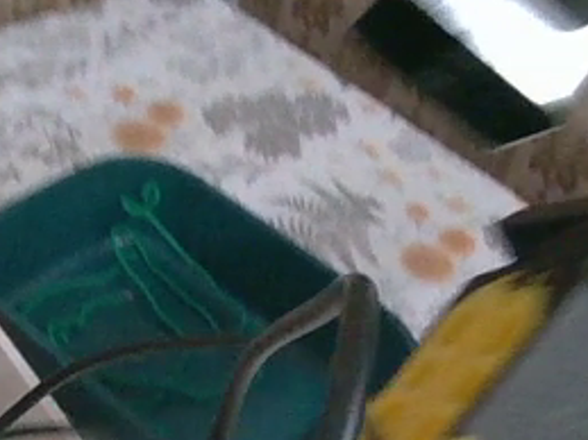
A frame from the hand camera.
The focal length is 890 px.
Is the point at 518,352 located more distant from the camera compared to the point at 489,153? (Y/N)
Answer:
N
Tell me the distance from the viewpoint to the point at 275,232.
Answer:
around 53.4 cm
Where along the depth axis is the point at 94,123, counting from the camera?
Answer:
around 68.7 cm
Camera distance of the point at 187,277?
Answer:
around 56.9 cm
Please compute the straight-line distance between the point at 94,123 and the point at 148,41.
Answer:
around 13.4 cm
